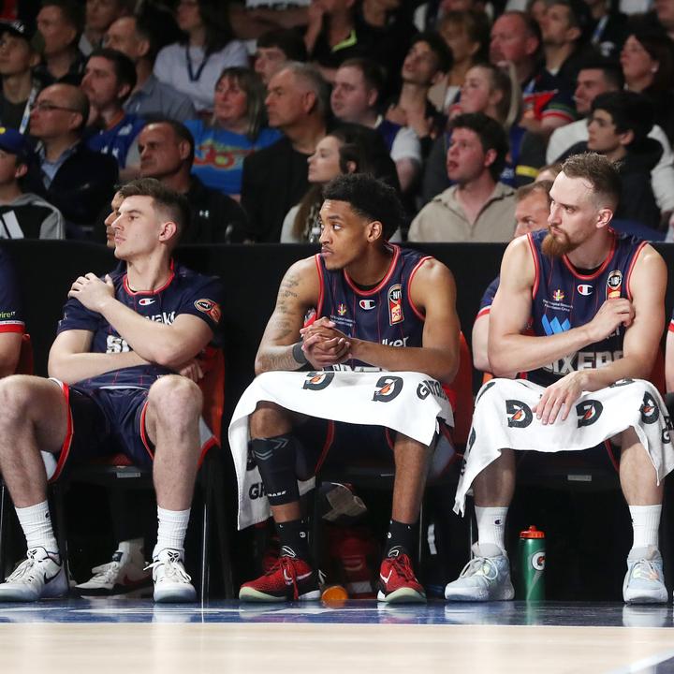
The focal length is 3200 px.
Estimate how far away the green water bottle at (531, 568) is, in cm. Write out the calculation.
Edges: (532, 525), (532, 602)
Actual span ≈ 28.6 cm
Apparent span = 602 - 525 = 77 px
Depth = focal length × actual span / apparent span = 3200 × 28.6 / 77 = 1188.6 cm
